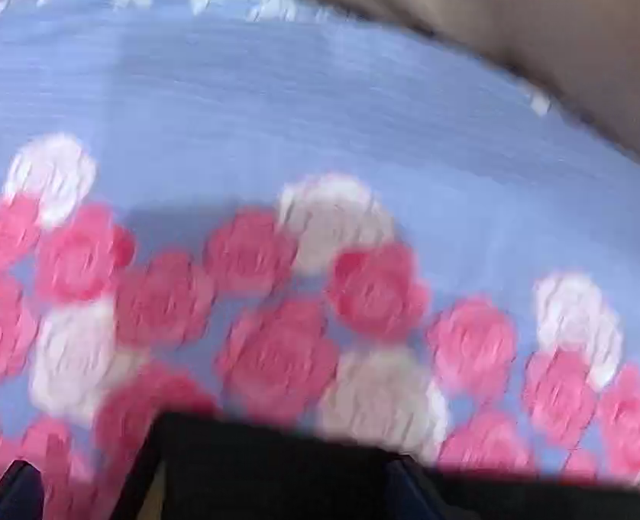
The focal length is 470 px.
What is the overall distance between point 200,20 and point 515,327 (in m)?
0.178

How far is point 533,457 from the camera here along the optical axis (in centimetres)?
11.9

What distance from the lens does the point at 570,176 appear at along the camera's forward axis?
17.1 cm

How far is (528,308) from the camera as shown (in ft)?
0.465

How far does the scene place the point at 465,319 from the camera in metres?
0.137

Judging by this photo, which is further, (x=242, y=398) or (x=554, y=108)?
(x=554, y=108)

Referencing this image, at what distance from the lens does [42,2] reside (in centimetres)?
20.1

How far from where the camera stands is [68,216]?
0.469 feet

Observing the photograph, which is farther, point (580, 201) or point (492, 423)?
point (580, 201)

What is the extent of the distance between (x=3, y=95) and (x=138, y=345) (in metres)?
0.145

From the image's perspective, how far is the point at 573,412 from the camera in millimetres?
126

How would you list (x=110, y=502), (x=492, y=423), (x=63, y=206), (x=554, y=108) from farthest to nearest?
(x=554, y=108)
(x=63, y=206)
(x=492, y=423)
(x=110, y=502)

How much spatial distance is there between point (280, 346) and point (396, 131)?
9.2cm

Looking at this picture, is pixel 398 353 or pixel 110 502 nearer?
pixel 110 502

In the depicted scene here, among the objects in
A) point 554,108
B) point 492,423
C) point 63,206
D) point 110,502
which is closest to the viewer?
point 110,502

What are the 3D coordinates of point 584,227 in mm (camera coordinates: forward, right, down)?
(160, 102, -16)

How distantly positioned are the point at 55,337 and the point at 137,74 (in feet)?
0.377

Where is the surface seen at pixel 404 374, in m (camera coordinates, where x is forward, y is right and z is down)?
(0.127, 0.024, 0.031)

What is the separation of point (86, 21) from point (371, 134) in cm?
14.9

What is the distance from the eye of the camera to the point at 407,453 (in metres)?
0.115

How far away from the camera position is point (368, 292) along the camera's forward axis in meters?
0.138

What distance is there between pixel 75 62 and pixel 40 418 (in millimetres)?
156

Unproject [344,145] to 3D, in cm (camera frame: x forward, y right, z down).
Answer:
(16.4, 1.0, -4.0)
